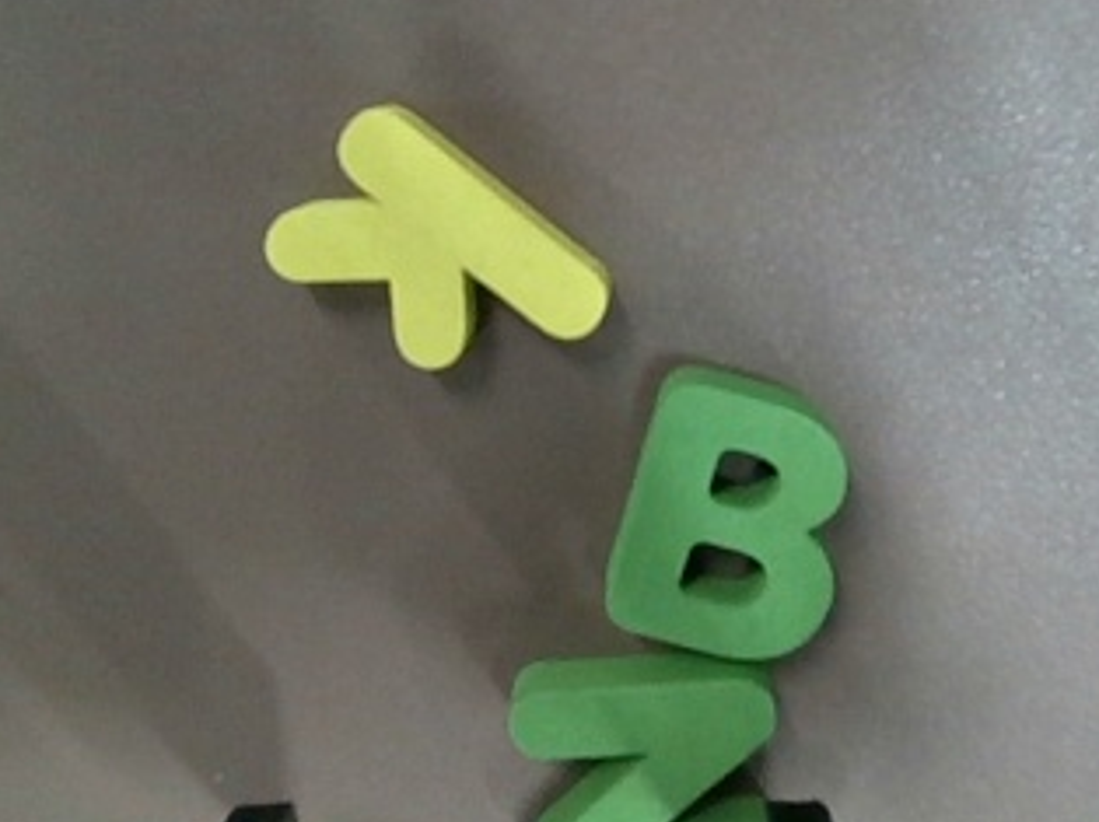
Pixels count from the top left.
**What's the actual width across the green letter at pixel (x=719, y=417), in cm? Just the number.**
2.1

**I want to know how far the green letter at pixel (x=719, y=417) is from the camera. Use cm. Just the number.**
14.9

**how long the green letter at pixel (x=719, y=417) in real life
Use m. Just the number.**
0.032

